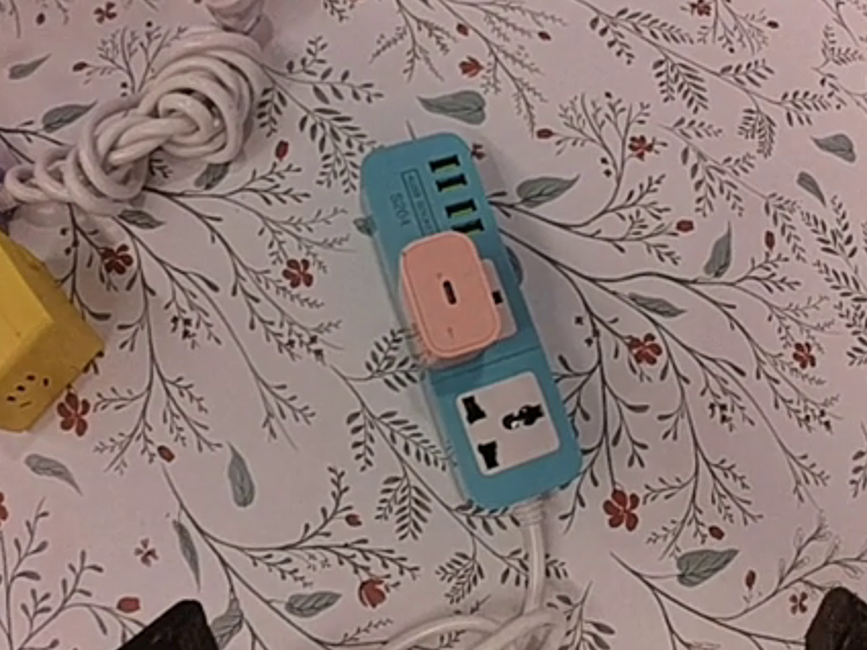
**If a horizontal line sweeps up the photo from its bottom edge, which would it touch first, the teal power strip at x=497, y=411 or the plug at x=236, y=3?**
the teal power strip

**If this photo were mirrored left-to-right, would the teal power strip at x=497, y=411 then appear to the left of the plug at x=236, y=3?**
yes

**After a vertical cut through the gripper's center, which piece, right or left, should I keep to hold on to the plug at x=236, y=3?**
left

